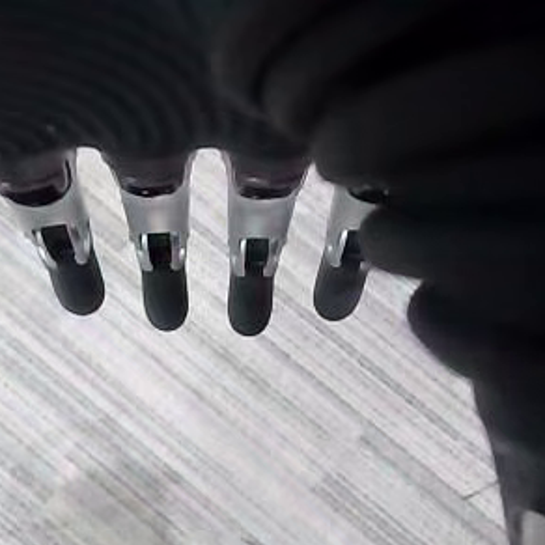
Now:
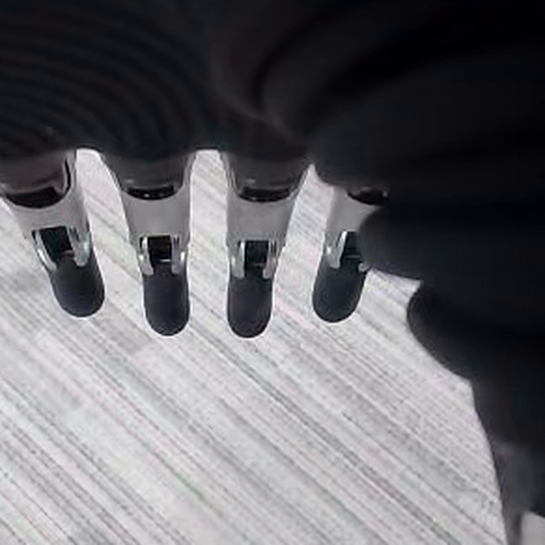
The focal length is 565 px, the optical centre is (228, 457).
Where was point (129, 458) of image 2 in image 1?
[126, 361]
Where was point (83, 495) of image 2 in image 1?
[84, 401]
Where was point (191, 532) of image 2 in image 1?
[192, 431]
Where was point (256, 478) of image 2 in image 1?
[253, 375]
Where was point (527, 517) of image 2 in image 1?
on the gripper
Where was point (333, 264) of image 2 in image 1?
on the gripper
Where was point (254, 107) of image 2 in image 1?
on the gripper
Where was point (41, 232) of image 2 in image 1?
on the gripper
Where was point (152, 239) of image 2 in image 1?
on the gripper
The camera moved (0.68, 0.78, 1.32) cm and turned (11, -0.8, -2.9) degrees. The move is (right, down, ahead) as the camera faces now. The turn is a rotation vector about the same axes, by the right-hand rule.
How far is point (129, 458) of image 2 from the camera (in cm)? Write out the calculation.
Match in image 1: (126, 361)
Lens distortion: small
Corrected for the turn = (126, 361) rotated by (-11, 0.8, 2.9) degrees = (138, 466)
Parallax in x = 138 - 129 = 9 px, too small to triangulate
Depth ≈ 55.9 cm
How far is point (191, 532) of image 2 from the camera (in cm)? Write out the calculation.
Match in image 1: (192, 431)
Lens distortion: small
Corrected for the turn = (192, 431) rotated by (-11, 0.8, 2.9) degrees = (198, 538)
Parallax in x = 198 - 191 = 7 px, too small to triangulate
Depth ≈ 53.9 cm
